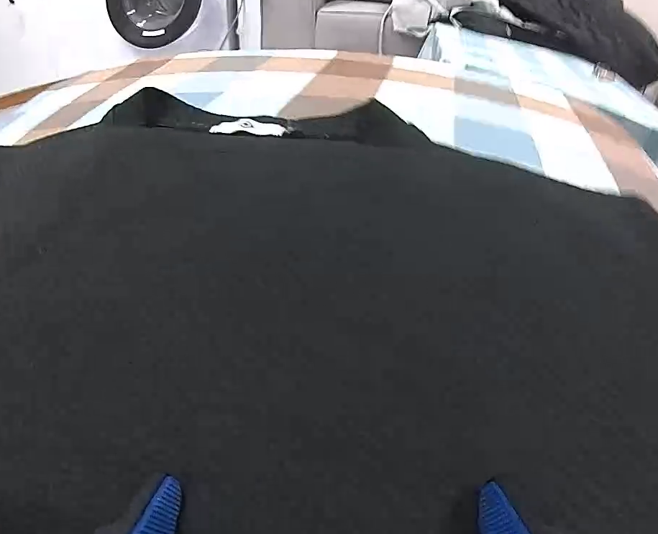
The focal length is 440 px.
Prompt: Measure the straight-line distance from the spot at pixel <483, 31> to the spot at pixel <212, 121>. Use centimeters.
Response: They're about 135.3 cm apart.

Prompt: Tell me the distance from the viewpoint to the spot at pixel <408, 533>. Use centimeters.
Response: That's 9.5 cm.

Prompt: Which is nearer to the camera, would you say: the spot at pixel <483, 31> or the spot at pixel <567, 402>?
Response: The spot at pixel <567, 402>.

Prompt: what depth is the spot at pixel <389, 493> at
Use centimeters.
Response: The spot at pixel <389, 493> sits about 10.3 cm away.

Prompt: Give an estimate of the distance between the spot at pixel <567, 402> and the spot at pixel <389, 493>. Use centimeters.
Response: Looks like 6.9 cm.

Prompt: How far away does the spot at pixel <212, 121> sit from the point where this was shot (centimeters)?
Response: That's 29.7 cm.

Prompt: distance camera the spot at pixel <521, 412>
Use centimeters.
Response: It's about 12.3 cm away.

